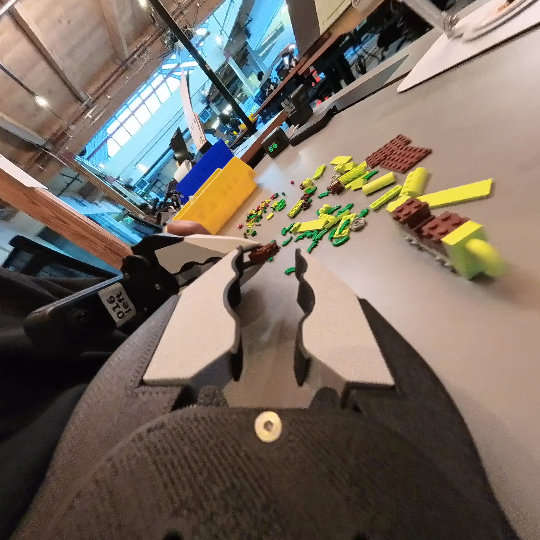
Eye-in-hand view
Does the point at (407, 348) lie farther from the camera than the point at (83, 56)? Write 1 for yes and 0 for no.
0
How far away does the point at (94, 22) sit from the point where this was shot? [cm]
The camera is 361.1 centimeters from the point at (94, 22).
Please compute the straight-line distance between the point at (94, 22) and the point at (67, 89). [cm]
It comes to 122.0 centimeters.
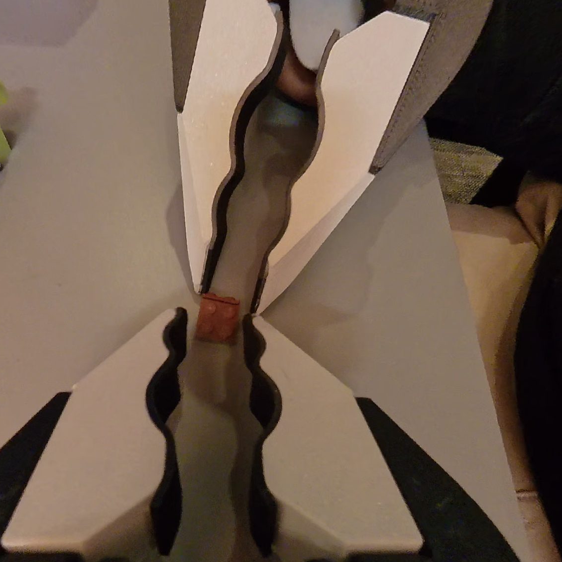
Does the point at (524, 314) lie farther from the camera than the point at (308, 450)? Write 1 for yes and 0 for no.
1
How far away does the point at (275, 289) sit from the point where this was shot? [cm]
The camera is 16.0 centimeters from the point at (275, 289).
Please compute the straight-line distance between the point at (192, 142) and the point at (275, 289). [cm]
It comes to 6.0 centimeters.
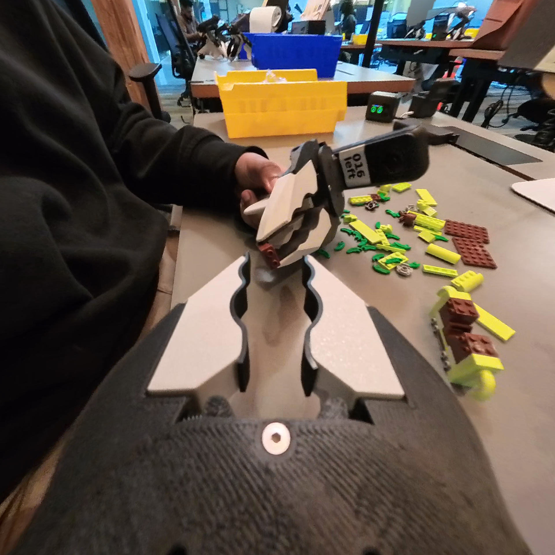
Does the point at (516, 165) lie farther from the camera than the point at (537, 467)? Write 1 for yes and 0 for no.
1
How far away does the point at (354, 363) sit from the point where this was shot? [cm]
The camera is 7.0 centimeters from the point at (354, 363).
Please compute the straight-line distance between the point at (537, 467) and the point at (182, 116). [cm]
It comes to 392.4 centimeters.
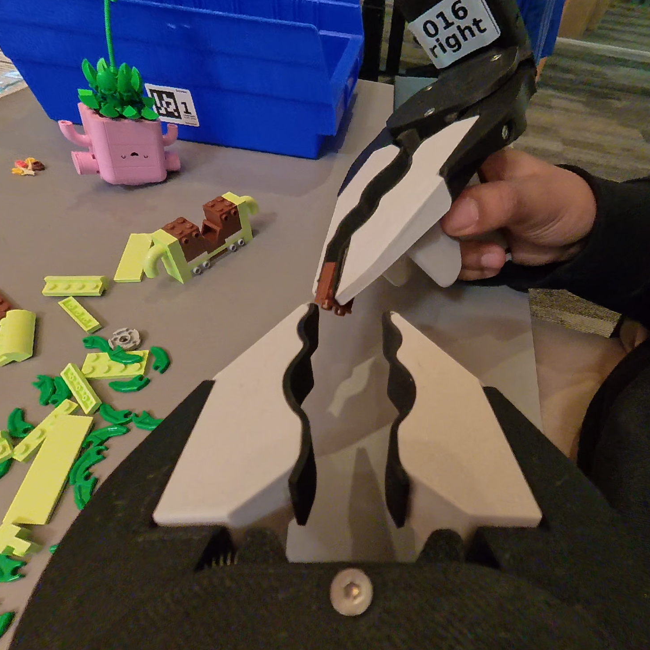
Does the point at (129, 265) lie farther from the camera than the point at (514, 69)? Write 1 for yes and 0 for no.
1
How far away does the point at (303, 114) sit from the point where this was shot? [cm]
The camera is 32.8 centimeters from the point at (303, 114).
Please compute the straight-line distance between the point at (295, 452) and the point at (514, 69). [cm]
It comes to 19.3 centimeters.
